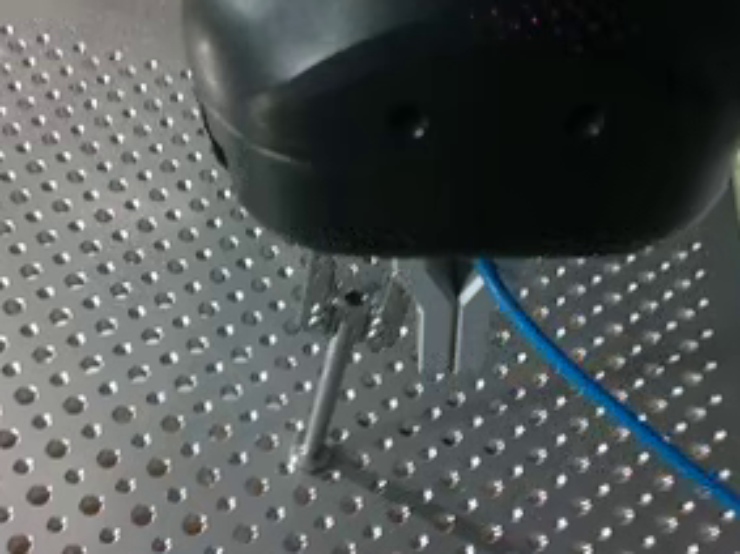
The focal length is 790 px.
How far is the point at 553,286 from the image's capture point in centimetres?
41.5

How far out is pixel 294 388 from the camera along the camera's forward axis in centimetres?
35.7

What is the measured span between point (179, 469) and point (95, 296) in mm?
93

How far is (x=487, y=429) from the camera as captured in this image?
360 mm

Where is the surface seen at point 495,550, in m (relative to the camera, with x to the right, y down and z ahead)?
(0.053, 0.115, 0.327)

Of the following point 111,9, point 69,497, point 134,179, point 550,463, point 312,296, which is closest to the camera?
point 312,296

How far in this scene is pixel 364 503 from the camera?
0.330 meters

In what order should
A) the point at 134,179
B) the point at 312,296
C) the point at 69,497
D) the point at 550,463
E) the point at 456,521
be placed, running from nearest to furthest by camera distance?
the point at 312,296
the point at 69,497
the point at 456,521
the point at 550,463
the point at 134,179

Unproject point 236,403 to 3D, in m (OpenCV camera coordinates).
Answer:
(-0.058, 0.055, 0.346)

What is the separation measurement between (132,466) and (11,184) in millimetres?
160

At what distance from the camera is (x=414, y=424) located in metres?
0.356

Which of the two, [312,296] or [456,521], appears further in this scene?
[456,521]

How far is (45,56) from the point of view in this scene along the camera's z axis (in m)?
0.449

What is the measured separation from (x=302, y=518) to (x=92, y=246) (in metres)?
0.166

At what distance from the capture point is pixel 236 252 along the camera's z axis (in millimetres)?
393

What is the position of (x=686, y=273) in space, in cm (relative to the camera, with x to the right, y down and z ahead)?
(17.5, -0.2, 43.6)

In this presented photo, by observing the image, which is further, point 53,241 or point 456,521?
point 53,241

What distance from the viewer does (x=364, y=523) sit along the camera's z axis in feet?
1.065

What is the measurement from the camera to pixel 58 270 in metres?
0.371

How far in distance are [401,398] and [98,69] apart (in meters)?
0.251

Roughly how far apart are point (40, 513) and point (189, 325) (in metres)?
0.100

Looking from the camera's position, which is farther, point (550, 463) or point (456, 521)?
point (550, 463)

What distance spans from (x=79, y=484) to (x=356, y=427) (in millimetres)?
115
